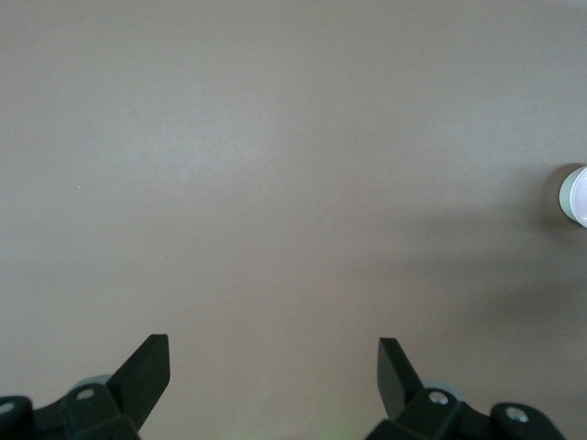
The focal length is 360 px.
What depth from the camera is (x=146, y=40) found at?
61.9cm

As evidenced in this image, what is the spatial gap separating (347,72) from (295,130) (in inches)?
5.15

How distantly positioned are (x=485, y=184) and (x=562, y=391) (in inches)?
16.22

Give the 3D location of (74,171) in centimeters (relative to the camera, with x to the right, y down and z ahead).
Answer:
(-41.1, -9.7, 65.4)

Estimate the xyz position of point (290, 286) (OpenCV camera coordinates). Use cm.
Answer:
(-1.1, 11.5, 65.7)

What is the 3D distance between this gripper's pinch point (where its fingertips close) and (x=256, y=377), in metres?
0.572

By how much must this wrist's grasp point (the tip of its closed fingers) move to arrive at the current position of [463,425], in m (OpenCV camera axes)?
(0.057, -0.006, -0.065)

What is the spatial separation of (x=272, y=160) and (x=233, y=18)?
0.823 feet

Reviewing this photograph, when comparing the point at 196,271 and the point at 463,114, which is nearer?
the point at 463,114

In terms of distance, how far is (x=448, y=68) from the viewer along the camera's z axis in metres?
0.596

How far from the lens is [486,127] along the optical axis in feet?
1.983

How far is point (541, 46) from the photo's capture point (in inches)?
22.97

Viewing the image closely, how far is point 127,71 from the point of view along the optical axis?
0.627 metres

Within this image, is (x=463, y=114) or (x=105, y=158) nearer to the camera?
(x=463, y=114)

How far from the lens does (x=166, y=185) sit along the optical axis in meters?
0.648

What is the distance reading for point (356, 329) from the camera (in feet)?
2.165

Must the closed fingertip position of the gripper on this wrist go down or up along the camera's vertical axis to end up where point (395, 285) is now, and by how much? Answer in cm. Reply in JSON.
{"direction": "down", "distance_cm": 5.0}

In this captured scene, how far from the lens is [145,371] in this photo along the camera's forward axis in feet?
0.419

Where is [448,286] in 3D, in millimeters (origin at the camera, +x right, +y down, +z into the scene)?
(276, 113, 640)

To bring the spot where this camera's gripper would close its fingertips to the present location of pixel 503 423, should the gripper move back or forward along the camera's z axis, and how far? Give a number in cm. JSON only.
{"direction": "back", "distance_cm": 7.2}

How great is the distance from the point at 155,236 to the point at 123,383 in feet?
1.916

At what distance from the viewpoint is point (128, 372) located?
0.119 m

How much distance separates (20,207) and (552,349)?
1.024 metres

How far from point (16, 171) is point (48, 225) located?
11.3 centimetres
